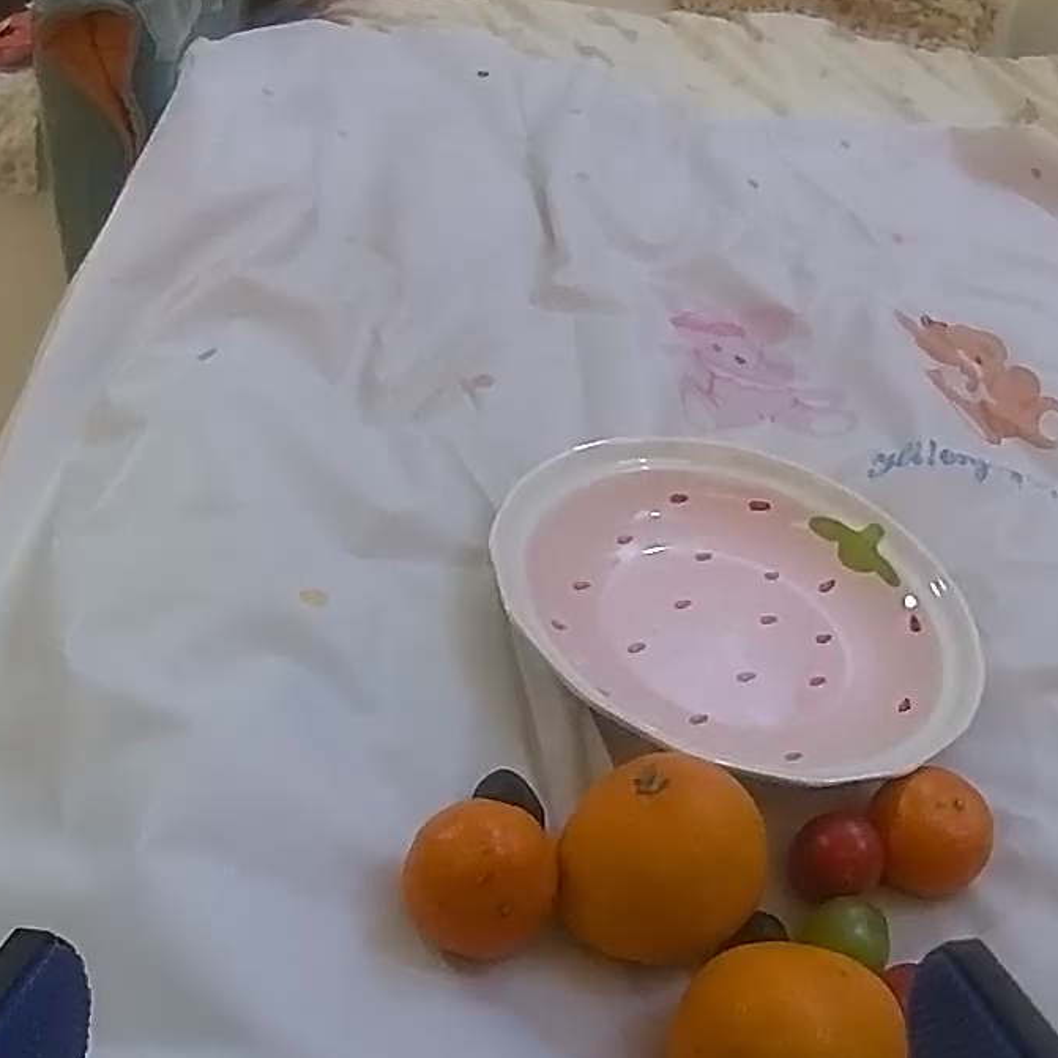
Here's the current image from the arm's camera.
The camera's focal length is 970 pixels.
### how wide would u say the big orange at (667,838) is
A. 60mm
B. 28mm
A

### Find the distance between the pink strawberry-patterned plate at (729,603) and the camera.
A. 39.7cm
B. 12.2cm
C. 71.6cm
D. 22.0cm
A

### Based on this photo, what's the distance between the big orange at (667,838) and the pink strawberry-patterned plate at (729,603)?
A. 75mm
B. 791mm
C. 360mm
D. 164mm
D

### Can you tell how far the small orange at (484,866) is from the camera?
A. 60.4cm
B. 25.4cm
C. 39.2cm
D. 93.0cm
B

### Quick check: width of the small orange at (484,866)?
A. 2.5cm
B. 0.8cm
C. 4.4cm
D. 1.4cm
C

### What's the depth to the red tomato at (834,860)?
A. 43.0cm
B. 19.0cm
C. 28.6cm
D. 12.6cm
C

